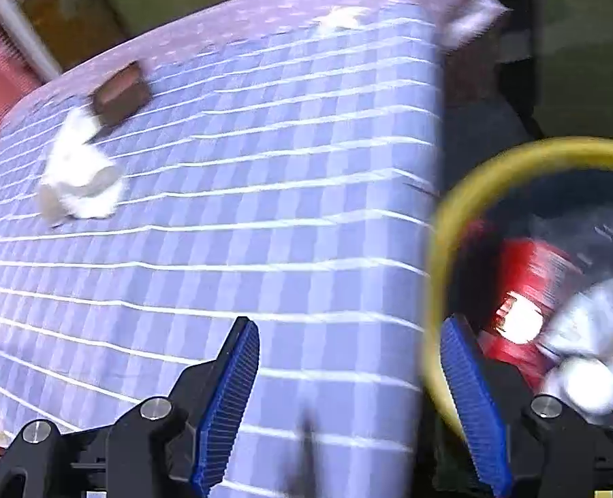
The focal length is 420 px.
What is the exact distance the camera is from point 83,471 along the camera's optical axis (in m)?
0.068

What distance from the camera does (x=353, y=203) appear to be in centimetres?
22.6

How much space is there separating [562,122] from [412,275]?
872 millimetres

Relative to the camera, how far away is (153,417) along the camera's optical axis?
7.8 centimetres

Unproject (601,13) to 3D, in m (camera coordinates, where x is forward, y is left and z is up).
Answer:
(0.479, -0.475, 0.382)

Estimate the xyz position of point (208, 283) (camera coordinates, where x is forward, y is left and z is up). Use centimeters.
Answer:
(23.3, 5.6, -2.0)

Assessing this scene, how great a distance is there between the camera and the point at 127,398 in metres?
0.212

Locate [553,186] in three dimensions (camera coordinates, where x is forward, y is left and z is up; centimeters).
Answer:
(26.0, -17.5, 4.3)

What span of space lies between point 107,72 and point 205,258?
1.176 feet

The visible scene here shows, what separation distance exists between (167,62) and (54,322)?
301mm

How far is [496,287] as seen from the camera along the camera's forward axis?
0.901 ft

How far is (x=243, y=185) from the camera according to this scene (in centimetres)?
26.6

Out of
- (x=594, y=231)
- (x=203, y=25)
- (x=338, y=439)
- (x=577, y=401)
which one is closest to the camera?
(x=338, y=439)

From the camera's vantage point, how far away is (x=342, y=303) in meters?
0.198

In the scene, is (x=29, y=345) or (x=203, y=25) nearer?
(x=29, y=345)

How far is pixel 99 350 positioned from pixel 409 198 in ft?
0.682

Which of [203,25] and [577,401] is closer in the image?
[577,401]

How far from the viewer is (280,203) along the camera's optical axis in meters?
0.246

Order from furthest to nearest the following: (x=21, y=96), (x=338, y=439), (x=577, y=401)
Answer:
(x=21, y=96) → (x=577, y=401) → (x=338, y=439)

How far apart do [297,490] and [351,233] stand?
0.128 meters

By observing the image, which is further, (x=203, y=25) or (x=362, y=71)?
(x=203, y=25)

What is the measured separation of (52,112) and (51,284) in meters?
0.318

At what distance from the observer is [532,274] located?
9.94 inches
